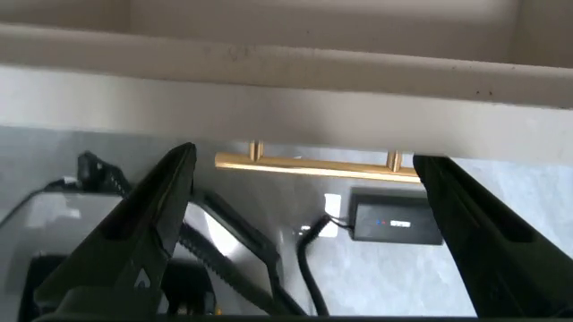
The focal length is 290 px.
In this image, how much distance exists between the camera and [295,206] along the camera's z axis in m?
0.69

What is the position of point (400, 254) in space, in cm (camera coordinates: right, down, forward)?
(27.6, 22.6, 70.0)

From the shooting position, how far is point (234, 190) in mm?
681

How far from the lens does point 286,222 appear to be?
2.289 feet

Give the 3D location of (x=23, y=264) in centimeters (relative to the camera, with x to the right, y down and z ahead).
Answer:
(-40.7, 16.2, 45.2)

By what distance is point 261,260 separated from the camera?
0.47 metres

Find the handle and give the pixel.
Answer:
(323,163)

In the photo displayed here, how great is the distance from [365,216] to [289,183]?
7.33 inches

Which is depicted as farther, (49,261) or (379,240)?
(379,240)

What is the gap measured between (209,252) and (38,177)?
0.53 metres

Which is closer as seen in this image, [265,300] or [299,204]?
[265,300]

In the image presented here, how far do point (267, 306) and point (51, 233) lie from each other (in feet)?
1.16

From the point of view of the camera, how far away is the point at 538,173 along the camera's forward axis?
25.58 inches

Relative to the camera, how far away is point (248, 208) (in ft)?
2.27

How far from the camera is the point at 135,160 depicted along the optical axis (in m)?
0.65

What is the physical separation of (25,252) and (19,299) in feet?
0.26

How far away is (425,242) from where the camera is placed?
0.67 meters

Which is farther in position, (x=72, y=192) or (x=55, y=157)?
(x=55, y=157)
